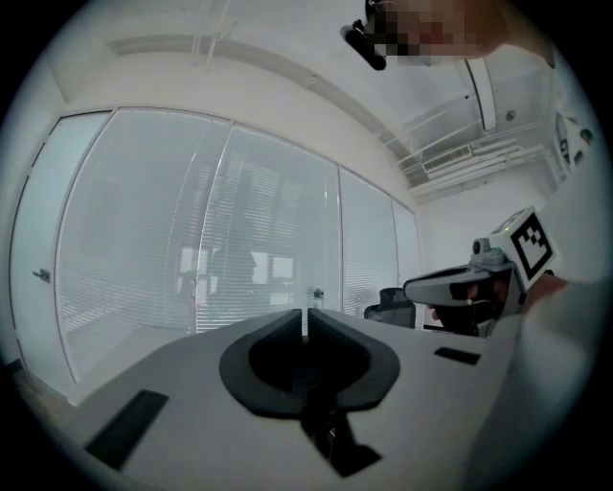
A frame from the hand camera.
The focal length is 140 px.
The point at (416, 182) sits 252.6 centimeters from the camera.
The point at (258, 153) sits 94.8 centimeters from the camera.
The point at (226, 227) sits 78.1 centimeters from the camera.
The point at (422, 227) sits 251.8 centimeters from the camera.
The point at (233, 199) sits 82.0 centimeters from the camera.
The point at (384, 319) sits 93.7 centimeters from the camera.
